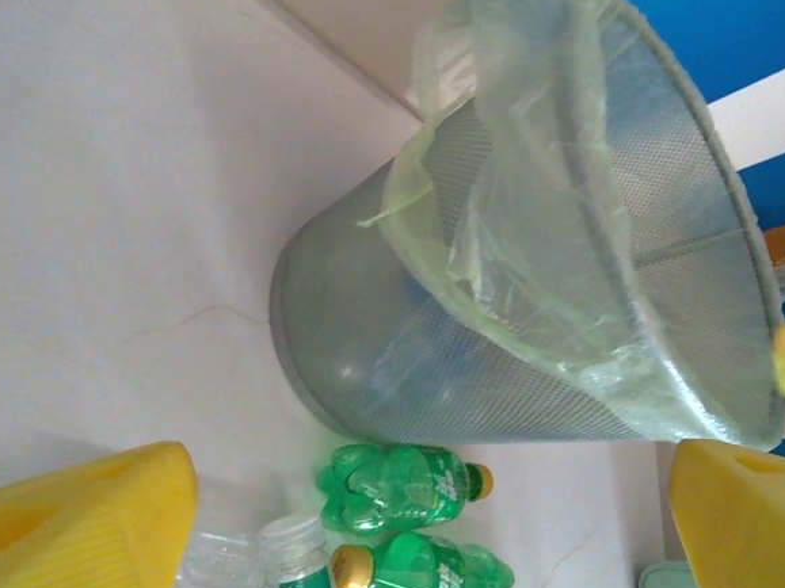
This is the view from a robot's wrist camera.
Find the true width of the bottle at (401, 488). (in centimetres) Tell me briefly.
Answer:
roughly 5.8 cm
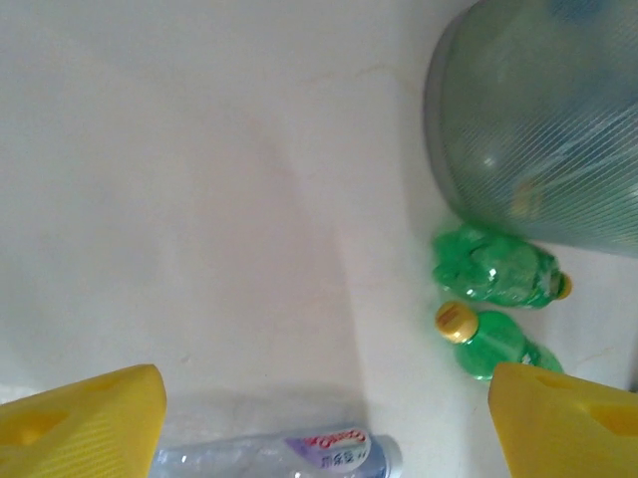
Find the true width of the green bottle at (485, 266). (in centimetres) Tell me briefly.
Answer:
roughly 5.6 cm
